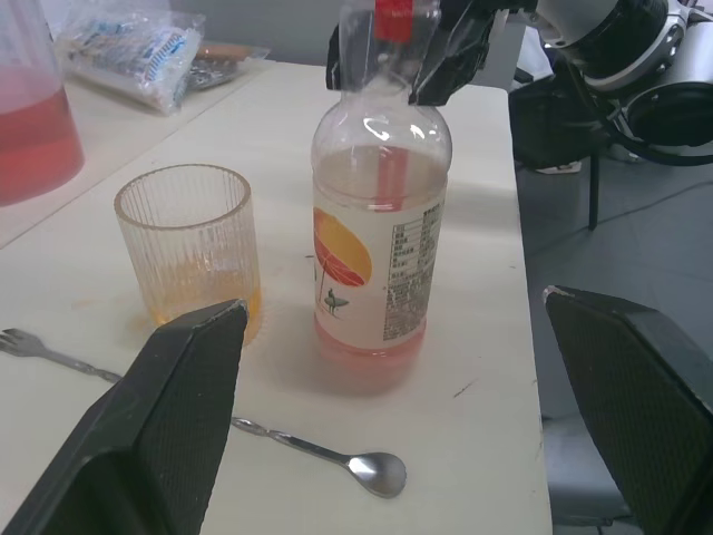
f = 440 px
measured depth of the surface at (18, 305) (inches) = 11.4
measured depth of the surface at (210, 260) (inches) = 8.7
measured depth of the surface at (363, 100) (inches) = 6.8
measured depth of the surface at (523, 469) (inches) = 8.5
